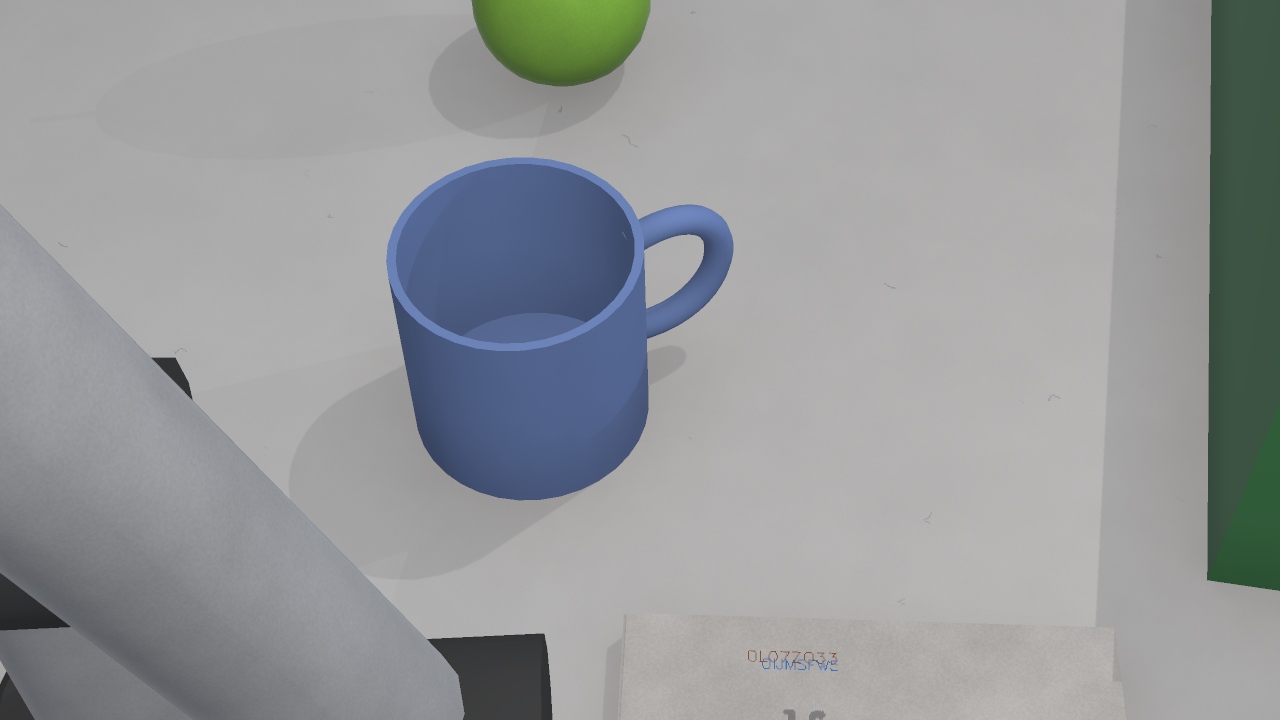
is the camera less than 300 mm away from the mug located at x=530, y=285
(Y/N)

N.

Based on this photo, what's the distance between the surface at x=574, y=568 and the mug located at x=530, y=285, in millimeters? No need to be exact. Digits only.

108

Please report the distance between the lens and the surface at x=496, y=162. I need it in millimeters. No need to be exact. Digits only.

618

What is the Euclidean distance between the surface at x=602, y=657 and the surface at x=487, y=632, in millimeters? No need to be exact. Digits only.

38

